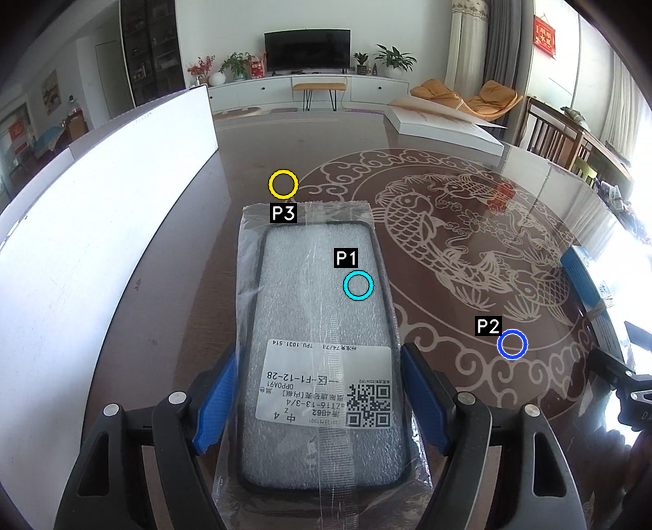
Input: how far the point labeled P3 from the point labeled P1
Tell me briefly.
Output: Looks like 14.3 cm.
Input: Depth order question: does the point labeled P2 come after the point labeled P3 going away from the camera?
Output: no
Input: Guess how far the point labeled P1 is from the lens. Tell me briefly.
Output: Looks like 12.5 cm.
